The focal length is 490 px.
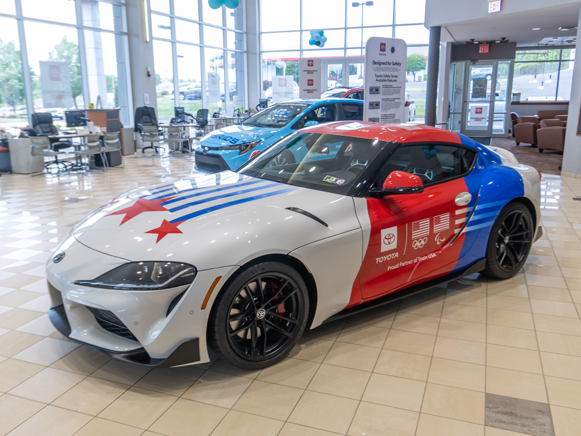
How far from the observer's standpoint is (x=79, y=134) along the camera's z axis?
10.3 metres

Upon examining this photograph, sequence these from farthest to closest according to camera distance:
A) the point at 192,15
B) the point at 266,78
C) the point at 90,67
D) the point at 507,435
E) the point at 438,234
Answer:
the point at 266,78
the point at 192,15
the point at 90,67
the point at 438,234
the point at 507,435

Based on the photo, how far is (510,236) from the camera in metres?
3.96

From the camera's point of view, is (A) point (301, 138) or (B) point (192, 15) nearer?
(A) point (301, 138)

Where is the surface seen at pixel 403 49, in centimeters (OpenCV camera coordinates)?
(170, -253, 738)

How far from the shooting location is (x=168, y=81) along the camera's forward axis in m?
17.1

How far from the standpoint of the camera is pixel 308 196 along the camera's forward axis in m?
2.98

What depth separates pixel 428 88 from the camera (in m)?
11.7

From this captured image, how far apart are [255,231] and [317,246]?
38 centimetres

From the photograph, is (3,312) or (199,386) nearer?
(199,386)

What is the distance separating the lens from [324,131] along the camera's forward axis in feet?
12.0

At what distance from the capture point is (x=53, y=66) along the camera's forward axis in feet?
40.5

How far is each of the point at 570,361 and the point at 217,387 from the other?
206 cm

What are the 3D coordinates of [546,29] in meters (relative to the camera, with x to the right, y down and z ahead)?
(6.82, -5.02, 13.13)

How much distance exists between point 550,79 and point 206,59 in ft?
47.5

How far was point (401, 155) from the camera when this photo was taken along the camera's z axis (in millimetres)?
3303

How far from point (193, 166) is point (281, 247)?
29.8ft

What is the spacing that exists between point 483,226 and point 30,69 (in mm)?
11724

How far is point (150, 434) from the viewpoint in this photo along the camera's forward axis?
223cm

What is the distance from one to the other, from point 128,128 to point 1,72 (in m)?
3.32

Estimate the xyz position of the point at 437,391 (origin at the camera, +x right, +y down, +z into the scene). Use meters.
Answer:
(0.77, 0.91, 2.58)

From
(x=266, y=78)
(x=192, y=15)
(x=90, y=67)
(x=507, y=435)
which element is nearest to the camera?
(x=507, y=435)
